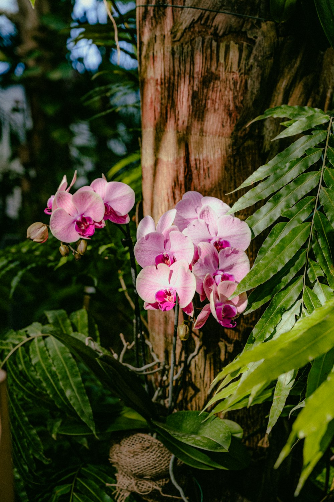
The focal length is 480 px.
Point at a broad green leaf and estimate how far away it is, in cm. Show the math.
Location: (70, 379)
Endpoints: (51, 336), (93, 431)
Apparent size = sqrt((93 - 51)^2 + (431 - 336)^2) = 104 px
Real size: about 16.6 cm
Distance from the camera = focal length * real size / apparent size = 480 * 16.6 / 104 = 76.6 cm
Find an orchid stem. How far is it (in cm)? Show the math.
Location: (137, 306)
Endpoints: (126, 223), (147, 392)
Apparent size = sqrt((147 - 126)^2 + (392 - 223)^2) = 170 px
Real size: about 27.6 cm
Distance from the camera = focal length * real size / apparent size = 480 * 27.6 / 170 = 77.9 cm
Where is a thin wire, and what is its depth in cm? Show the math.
Location: (204, 9)
Endpoints: (136, 5), (273, 19)
Apparent size = sqrt((273 - 136)^2 + (19 - 5)^2) = 138 px
Real size: about 21.4 cm
Distance from the camera = focal length * real size / apparent size = 480 * 21.4 / 138 = 74.4 cm
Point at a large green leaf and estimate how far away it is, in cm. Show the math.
Location: (285, 157)
Endpoints: (230, 192), (326, 131)
Apparent size = sqrt((326 - 230)^2 + (192 - 131)^2) = 114 px
Real size: about 15.8 cm
Distance from the camera = focal length * real size / apparent size = 480 * 15.8 / 114 = 66.5 cm
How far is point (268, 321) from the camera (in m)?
0.633
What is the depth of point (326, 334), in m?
0.486
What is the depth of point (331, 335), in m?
0.484
